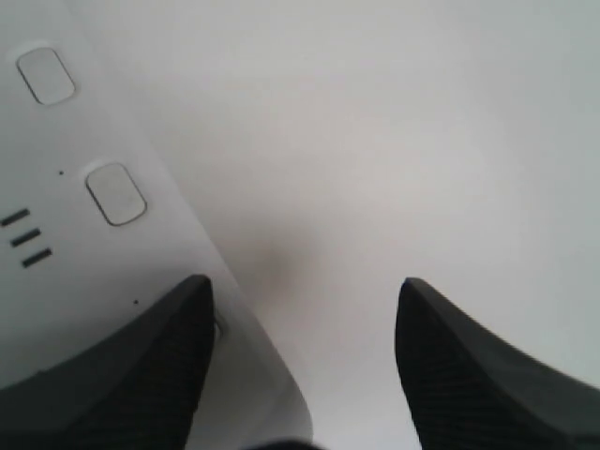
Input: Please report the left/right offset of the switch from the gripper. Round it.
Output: Left 5 centimeters.
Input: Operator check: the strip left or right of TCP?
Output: Left.
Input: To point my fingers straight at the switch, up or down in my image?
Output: Up.
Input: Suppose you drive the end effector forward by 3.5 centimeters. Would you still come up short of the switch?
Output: No.
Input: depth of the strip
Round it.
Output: 12 centimeters.
